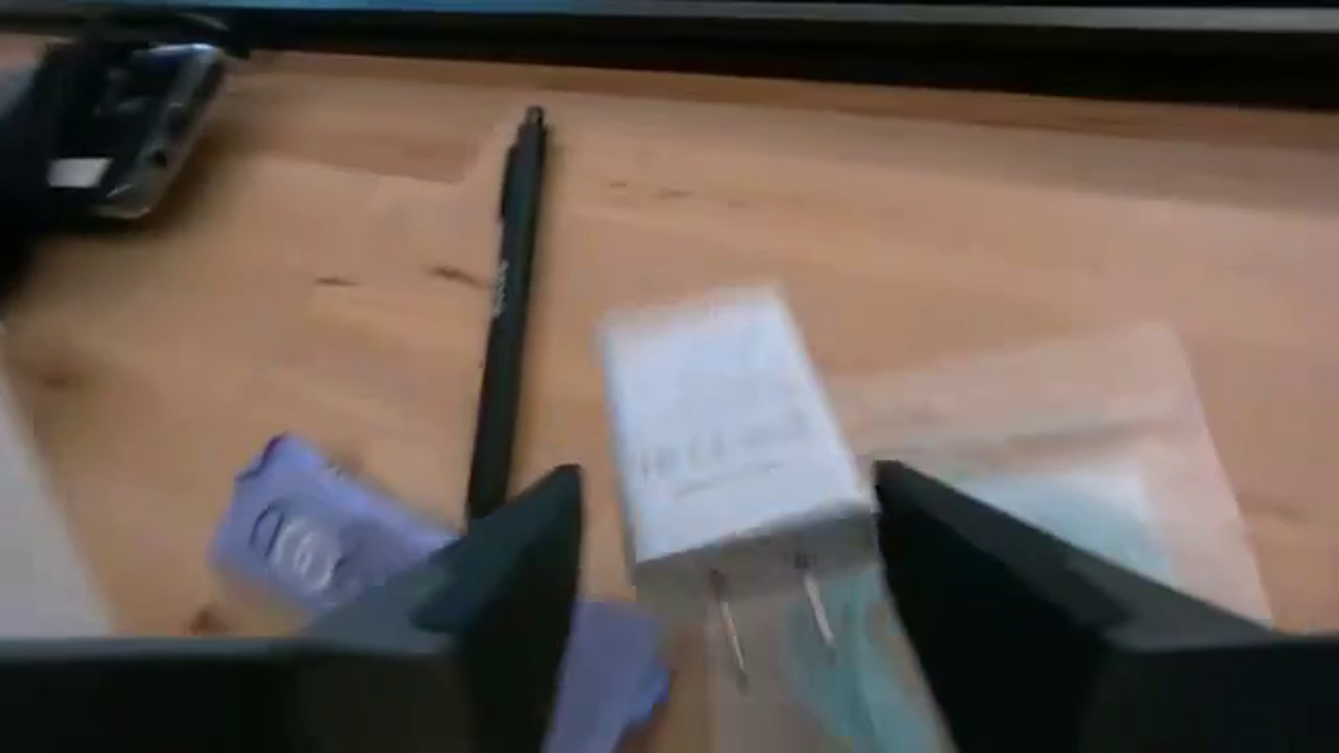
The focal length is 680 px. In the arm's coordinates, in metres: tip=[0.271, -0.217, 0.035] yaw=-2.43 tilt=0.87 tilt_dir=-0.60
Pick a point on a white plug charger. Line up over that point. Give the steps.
White plug charger: pixel (712, 419)
Going straight down, the gripper lands at: (777, 556)
Gap right in the picture ≈ -0.002 m
Gap up in the picture ≈ 0.011 m
Picture right, in the arm's axes = (cos(yaw), sin(yaw)) = (cos(-2.43), sin(-2.43)) = (-0.757, -0.653)
Picture up, in the arm's axes = (-sin(yaw), cos(yaw)) = (0.653, -0.757)
Move = gap right · picture right + gap up · picture up = -0.002 · (-0.757, -0.653) + 0.011 · (0.653, -0.757) = (0.009, -0.007) m
New position = tip + move = (0.271, -0.217) + (0.009, -0.007) = (0.280, -0.224) m
Length of the move = √(0.009² + (-0.007)²) = 0.011 m
Lined up before the move (within 0.02 m)? 0.011 < 0.02, so yes
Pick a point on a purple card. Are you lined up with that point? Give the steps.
Purple card: pixel (314, 540)
Going straight down, the gripper lands at: (777, 556)
Gap right in the picture ≈ -0.118 m
Gap up in the picture ≈ 0.009 m
Picture right, in the arm's axes = (cos(yaw), sin(yaw)) = (cos(-2.43), sin(-2.43)) = (-0.757, -0.653)
Picture up, in the arm's axes = (-sin(yaw), cos(yaw)) = (0.653, -0.757)
Move = gap right · picture right + gap up · picture up = -0.118 · (-0.757, -0.653) + 0.009 · (0.653, -0.757) = (0.095, 0.070) m
New position = tip + move = (0.271, -0.217) + (0.095, 0.070) = (0.366, -0.147) m
Length of the move = √(0.095² + 0.070²) = 0.118 m
Lined up (within 0.02 m)? 0.118 ≥ 0.02, so no
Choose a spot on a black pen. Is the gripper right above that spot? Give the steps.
Black pen: pixel (507, 293)
Going straight down, the gripper lands at: (777, 556)
Gap right in the picture ≈ -0.072 m
Gap up in the picture ≈ 0.078 m
Picture right, in the arm's axes = (cos(yaw), sin(yaw)) = (cos(-2.43), sin(-2.43)) = (-0.757, -0.653)
Picture up, in the arm's axes = (-sin(yaw), cos(yaw)) = (0.653, -0.757)
Move = gap right · picture right + gap up · picture up = -0.072 · (-0.757, -0.653) + 0.078 · (0.653, -0.757) = (0.105, -0.012) m
New position = tip + move = (0.271, -0.217) + (0.105, -0.012) = (0.376, -0.229) m
Length of the move = √(0.105² + (-0.012)²) = 0.106 m
Lined up (within 0.02 m)? 0.106 ≥ 0.02, so no
